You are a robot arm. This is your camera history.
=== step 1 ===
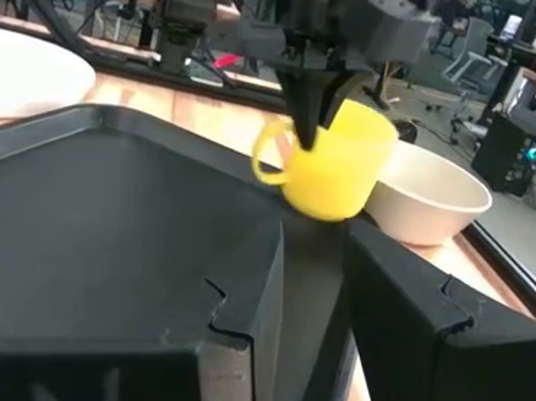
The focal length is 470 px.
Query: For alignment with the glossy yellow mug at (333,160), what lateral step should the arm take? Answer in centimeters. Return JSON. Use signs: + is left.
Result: {"left_cm": -3.7}
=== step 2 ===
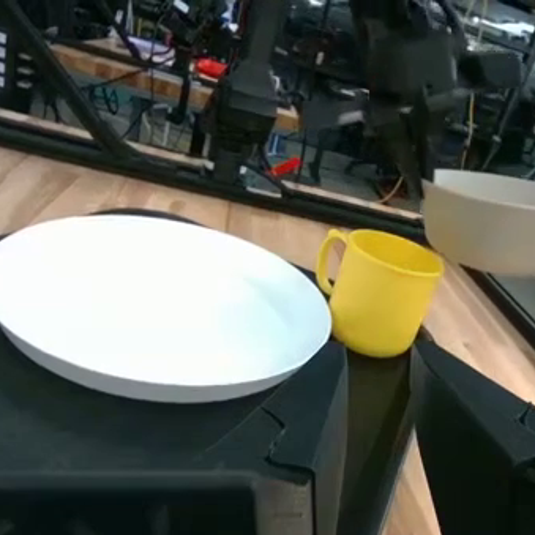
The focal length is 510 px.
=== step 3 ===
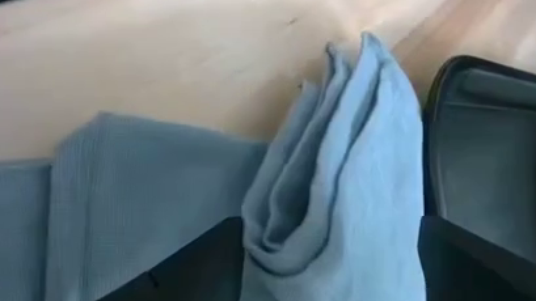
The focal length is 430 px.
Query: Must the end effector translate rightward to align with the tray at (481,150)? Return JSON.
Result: {"value": true}
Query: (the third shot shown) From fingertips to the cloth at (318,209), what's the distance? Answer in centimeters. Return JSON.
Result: {"value_cm": 1.0}
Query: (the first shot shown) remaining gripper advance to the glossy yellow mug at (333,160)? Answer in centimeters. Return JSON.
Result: {"value_cm": 27.9}
